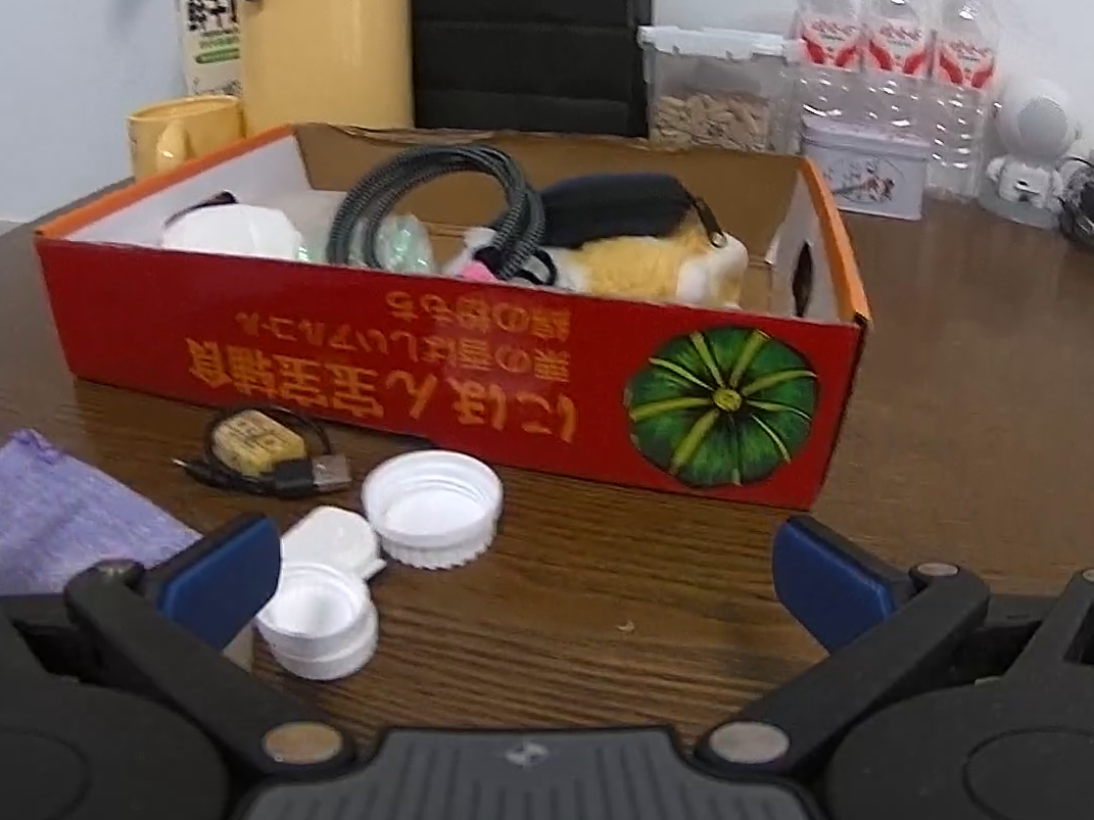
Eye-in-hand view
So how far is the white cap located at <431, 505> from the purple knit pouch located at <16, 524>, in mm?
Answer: About 141 mm
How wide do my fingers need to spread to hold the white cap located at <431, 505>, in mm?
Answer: About 42 mm
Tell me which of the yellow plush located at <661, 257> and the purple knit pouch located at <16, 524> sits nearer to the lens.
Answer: The purple knit pouch
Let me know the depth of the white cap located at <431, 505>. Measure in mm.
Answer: About 221 mm
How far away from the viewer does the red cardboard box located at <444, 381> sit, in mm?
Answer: About 250 mm
